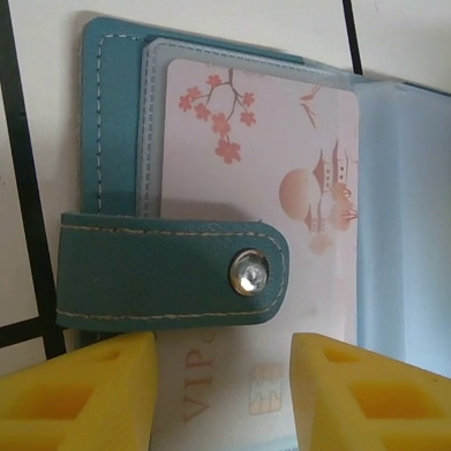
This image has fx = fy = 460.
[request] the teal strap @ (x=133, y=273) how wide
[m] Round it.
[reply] Approximately 0.02 metres.
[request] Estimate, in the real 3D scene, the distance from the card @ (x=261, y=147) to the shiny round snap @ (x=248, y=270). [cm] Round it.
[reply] Approximately 3 centimetres.
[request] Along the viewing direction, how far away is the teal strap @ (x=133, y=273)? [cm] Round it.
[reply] Approximately 9 centimetres.
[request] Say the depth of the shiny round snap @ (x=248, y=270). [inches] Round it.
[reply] Approximately 4 inches.
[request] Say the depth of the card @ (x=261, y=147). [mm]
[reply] Approximately 107 millimetres.
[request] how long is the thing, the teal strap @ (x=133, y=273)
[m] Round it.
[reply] Approximately 0.05 metres.
